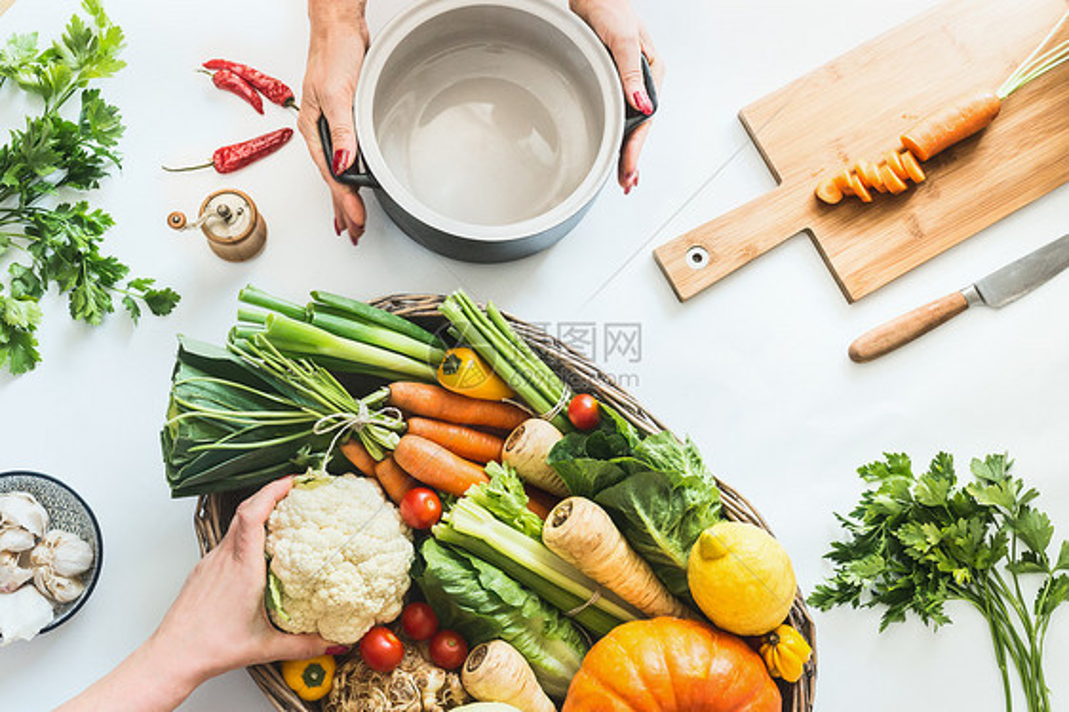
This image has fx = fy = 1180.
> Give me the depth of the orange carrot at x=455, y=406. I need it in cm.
100.4
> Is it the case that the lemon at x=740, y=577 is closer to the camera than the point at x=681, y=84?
yes
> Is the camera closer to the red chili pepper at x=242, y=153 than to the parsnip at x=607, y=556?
no
